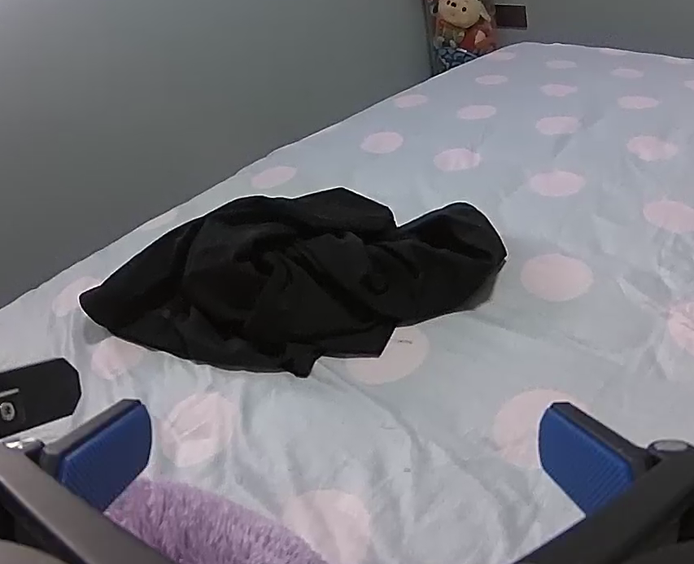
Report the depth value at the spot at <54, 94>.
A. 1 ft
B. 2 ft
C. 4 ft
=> C
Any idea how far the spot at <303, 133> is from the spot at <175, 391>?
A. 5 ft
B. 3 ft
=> A
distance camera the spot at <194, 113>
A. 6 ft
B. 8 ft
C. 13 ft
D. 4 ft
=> A
